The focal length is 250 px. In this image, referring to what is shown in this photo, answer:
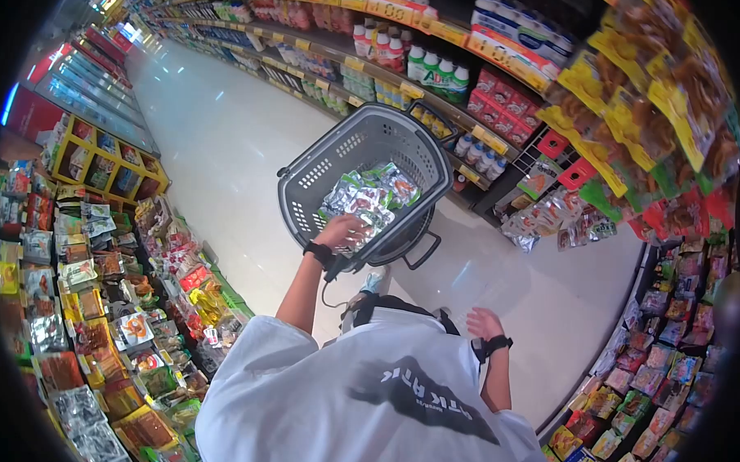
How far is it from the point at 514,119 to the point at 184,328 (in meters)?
1.979

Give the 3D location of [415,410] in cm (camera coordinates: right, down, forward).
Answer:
(5.0, 20.4, 22.7)

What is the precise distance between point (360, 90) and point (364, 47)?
33.4 centimetres

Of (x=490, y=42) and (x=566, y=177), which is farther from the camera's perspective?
(x=566, y=177)

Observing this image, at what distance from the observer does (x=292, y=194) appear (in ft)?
2.562

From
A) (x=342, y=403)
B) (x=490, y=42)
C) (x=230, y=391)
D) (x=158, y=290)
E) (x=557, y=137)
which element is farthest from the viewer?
(x=158, y=290)

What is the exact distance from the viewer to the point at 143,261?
133.2 centimetres

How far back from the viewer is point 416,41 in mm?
567

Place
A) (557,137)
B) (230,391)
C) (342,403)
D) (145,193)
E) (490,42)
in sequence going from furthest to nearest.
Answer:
1. (145,193)
2. (557,137)
3. (490,42)
4. (342,403)
5. (230,391)

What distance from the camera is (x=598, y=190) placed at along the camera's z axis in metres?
0.445

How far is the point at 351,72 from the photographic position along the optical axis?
2.973ft

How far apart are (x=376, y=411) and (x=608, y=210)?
74.0 cm

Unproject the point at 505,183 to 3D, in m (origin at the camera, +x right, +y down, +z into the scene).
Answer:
(0.538, -0.184, 0.880)

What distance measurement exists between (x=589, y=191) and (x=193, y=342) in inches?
79.60

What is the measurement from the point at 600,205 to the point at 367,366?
2.304 ft

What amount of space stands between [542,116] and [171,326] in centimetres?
182.6

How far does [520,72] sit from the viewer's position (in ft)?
1.187

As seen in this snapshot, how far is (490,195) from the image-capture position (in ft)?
3.519

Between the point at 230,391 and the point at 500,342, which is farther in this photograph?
the point at 500,342

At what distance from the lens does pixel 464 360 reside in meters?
0.409

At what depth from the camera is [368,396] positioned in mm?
227

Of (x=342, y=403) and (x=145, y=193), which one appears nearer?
(x=342, y=403)

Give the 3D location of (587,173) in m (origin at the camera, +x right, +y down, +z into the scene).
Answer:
(0.517, -0.131, 0.415)
